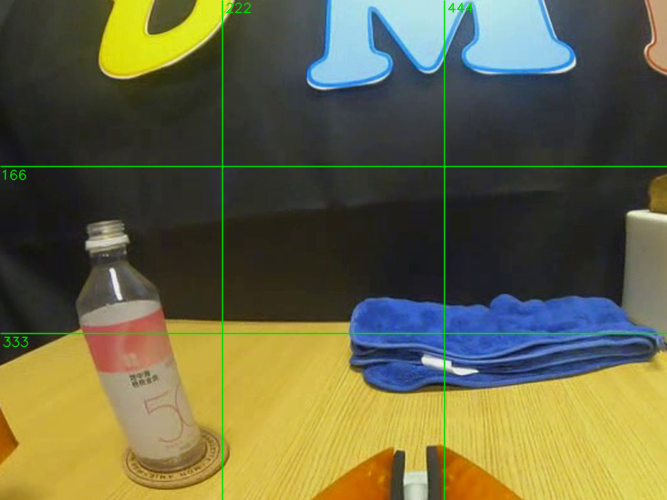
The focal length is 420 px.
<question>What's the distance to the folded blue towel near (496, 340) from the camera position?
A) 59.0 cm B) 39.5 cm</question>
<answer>B)</answer>
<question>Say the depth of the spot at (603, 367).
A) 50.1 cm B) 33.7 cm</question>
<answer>B)</answer>
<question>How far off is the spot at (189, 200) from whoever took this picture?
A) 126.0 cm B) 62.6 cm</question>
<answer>B)</answer>
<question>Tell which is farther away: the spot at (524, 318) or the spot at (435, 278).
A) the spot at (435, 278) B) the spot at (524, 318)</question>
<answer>A)</answer>
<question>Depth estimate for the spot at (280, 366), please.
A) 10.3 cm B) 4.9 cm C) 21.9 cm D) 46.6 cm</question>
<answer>D)</answer>
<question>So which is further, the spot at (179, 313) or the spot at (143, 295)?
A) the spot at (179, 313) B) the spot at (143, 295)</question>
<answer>A)</answer>
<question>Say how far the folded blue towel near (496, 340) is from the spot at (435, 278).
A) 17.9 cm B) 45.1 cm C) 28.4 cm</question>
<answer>A)</answer>
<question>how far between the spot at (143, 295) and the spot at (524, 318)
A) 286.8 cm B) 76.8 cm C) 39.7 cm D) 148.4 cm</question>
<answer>C)</answer>
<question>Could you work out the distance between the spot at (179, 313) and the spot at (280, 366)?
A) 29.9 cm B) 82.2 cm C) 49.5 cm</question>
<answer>A)</answer>
